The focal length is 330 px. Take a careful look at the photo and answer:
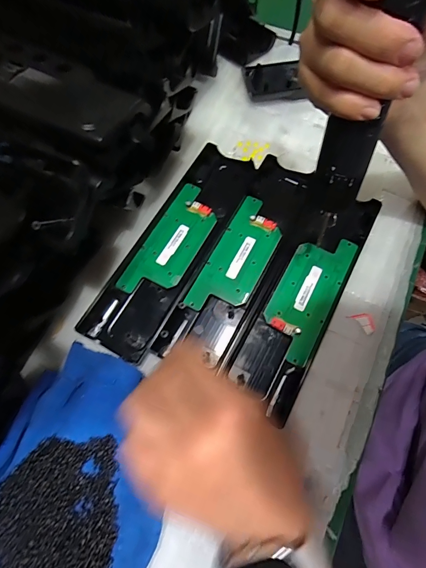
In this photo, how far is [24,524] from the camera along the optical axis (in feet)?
0.913

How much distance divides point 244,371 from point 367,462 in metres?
0.213

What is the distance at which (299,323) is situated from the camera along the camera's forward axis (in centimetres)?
31.0

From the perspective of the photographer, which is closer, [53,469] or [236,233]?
[53,469]

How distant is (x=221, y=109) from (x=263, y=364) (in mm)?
322

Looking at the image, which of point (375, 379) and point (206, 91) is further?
point (206, 91)

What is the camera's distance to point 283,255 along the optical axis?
347 millimetres

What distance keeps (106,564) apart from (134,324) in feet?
0.610

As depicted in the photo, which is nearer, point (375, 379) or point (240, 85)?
point (375, 379)

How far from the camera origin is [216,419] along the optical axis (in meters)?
0.186

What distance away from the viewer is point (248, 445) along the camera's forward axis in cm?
18.6

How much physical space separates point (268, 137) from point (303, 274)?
7.38 inches

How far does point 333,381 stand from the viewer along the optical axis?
0.302m

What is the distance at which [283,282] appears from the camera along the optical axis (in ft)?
1.060

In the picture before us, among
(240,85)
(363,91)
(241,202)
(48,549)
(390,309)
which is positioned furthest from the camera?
(240,85)

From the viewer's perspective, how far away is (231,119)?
409mm

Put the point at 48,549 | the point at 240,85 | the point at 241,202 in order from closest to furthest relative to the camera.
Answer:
the point at 48,549 → the point at 241,202 → the point at 240,85

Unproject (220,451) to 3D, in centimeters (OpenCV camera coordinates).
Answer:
(0.5, 8.9, 18.1)

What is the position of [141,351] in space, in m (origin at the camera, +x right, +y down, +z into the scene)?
(-0.066, 0.062, 0.320)

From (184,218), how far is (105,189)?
0.316 ft

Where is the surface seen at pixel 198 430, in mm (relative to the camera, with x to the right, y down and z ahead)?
(-7, 79, 185)

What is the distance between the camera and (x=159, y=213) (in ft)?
1.215

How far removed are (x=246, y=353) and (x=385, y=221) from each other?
21.1 cm
